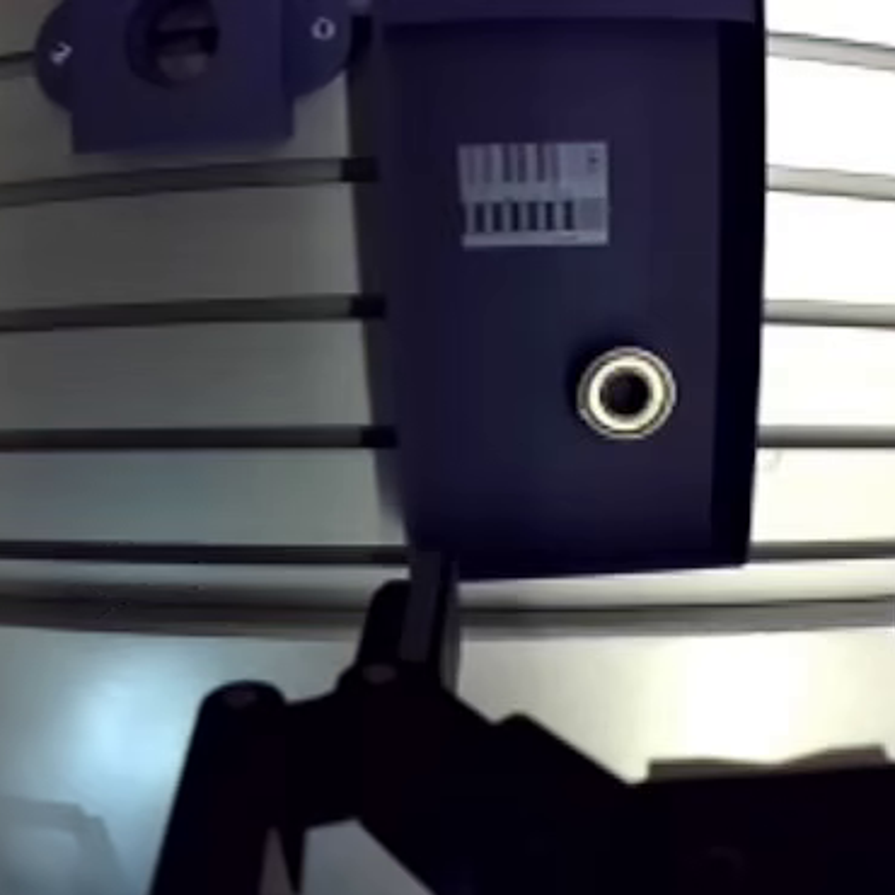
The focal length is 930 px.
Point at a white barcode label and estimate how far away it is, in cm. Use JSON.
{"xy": [533, 192], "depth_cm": 30.9}
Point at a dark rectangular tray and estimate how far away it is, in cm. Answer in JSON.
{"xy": [468, 460], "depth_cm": 34.4}
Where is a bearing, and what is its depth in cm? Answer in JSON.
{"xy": [622, 390], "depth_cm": 33.3}
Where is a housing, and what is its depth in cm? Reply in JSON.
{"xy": [240, 100], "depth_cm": 27.5}
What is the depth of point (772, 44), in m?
0.300
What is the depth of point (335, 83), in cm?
29.8
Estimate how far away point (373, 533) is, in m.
0.361
